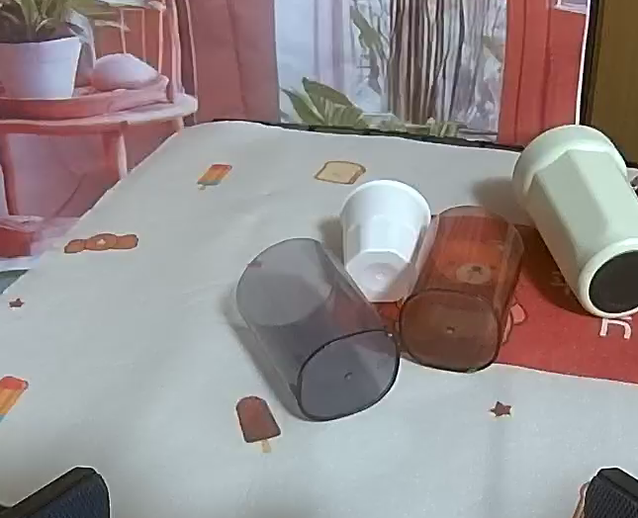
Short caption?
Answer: Four cups lying on a printed cloth
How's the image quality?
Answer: Evenly lit, slightly soft and grainy
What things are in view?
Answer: A smoky grey clear cup, a clear brown cup, a small white cup, a large pale green-cream cup, a printed cloth, a pink backdrop scene with a potted plant, and dark gripper tips.
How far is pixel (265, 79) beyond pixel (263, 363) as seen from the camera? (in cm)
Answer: It's 45.7 centimetres deeper.
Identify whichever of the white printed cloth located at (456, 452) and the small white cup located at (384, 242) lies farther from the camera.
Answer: The small white cup, by depth.
